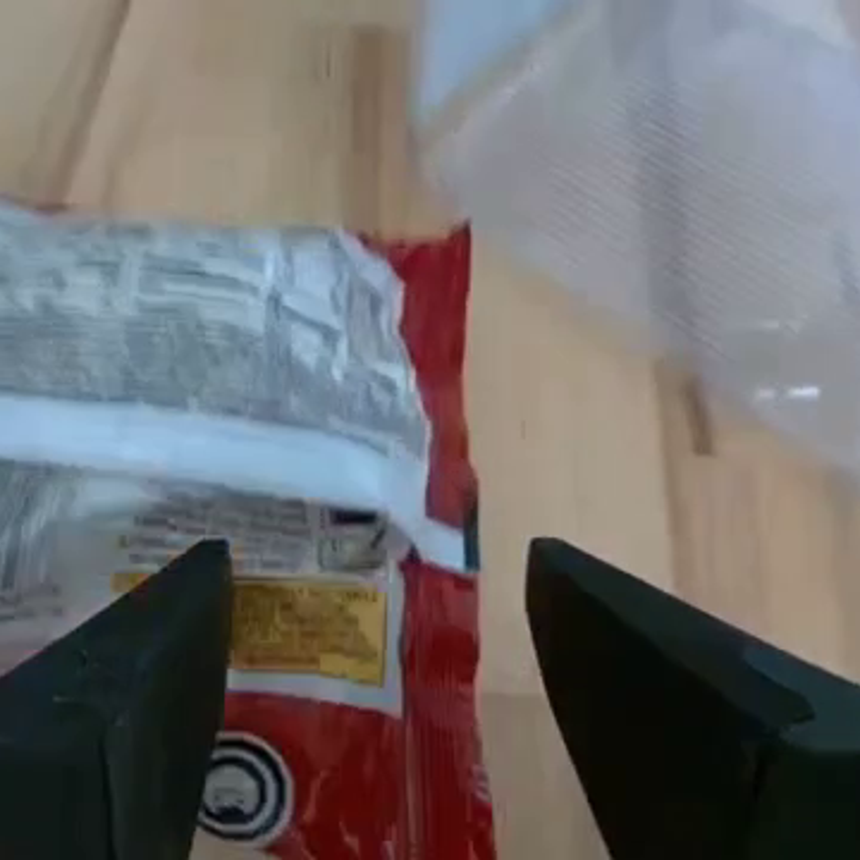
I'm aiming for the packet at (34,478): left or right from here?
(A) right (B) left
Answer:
B
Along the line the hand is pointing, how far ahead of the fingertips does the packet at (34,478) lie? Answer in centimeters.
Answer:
0.8 centimeters.
